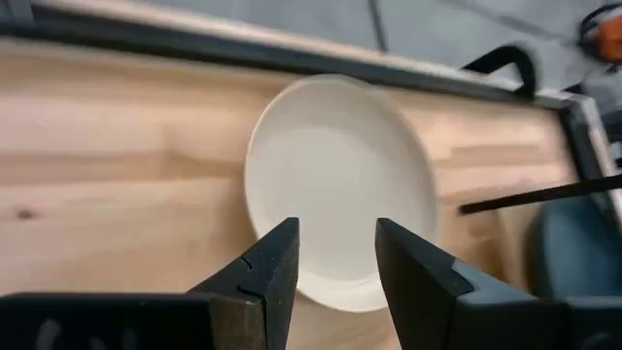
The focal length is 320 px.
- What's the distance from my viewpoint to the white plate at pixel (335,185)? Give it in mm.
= 294
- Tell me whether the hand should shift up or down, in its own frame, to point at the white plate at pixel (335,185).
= down
